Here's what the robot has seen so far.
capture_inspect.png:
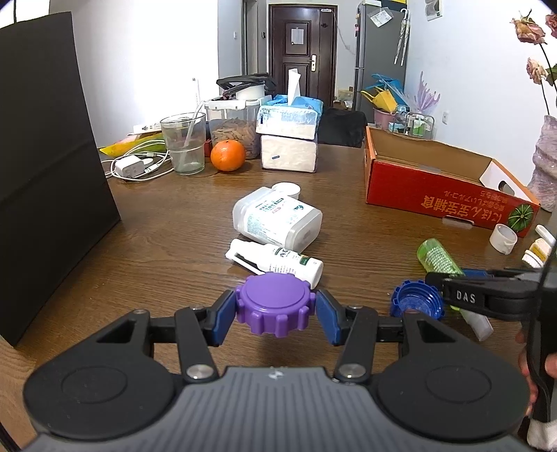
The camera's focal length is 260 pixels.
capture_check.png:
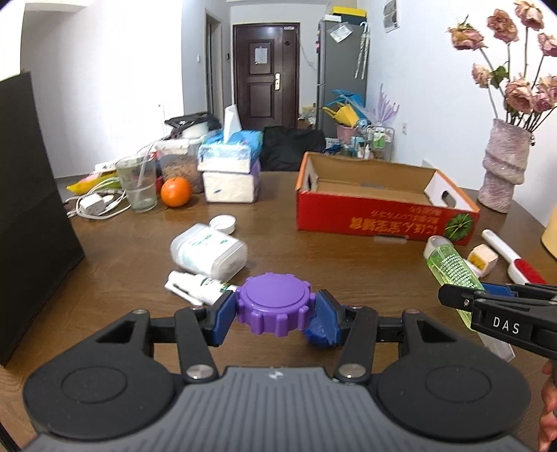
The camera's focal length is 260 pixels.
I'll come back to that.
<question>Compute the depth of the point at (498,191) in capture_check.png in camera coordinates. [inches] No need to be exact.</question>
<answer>19 in</answer>
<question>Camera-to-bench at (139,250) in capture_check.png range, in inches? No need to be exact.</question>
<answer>15 in</answer>
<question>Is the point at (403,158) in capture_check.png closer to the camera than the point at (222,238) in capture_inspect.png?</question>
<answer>No</answer>
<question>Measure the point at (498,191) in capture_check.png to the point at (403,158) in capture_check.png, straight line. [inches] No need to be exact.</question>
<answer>53 in</answer>
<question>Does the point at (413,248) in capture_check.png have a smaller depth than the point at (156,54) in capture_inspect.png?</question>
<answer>Yes</answer>
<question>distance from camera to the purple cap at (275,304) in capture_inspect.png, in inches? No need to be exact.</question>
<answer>6 in</answer>
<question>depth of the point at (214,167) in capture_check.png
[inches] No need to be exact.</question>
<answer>18 in</answer>
